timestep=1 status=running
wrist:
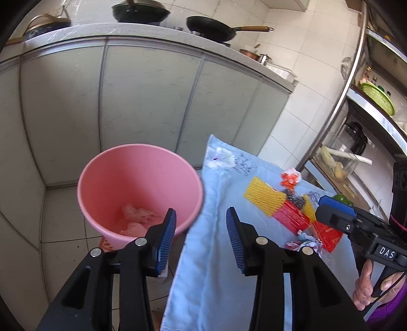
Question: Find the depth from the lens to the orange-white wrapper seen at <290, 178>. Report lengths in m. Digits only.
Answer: 0.371

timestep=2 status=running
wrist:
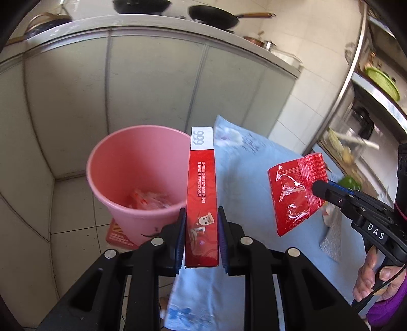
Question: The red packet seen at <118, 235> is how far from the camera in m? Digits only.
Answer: 0.360

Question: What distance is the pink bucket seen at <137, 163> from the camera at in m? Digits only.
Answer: 0.367

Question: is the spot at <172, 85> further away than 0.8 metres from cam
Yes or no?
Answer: No

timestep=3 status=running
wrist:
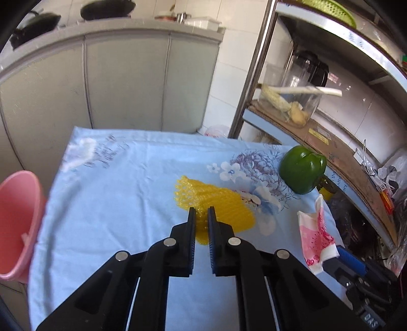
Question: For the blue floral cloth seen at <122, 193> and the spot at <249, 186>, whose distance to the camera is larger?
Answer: spot at <249, 186>

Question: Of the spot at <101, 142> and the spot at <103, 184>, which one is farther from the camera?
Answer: spot at <101, 142>

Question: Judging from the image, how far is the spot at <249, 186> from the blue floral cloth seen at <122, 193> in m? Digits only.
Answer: 0.204

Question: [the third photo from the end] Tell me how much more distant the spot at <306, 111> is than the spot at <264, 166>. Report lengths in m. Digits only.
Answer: 0.447

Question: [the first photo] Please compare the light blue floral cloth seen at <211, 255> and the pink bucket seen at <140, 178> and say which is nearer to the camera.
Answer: light blue floral cloth

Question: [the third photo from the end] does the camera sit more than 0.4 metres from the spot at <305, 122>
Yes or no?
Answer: Yes

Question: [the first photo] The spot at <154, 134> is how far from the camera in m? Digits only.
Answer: 0.708

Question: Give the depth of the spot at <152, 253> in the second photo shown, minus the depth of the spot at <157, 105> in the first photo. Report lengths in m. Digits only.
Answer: -0.539

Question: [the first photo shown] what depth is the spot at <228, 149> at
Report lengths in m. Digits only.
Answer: 0.423

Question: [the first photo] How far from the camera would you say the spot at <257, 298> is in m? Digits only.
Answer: 0.044

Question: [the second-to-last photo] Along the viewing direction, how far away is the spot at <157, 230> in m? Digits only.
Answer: 0.250

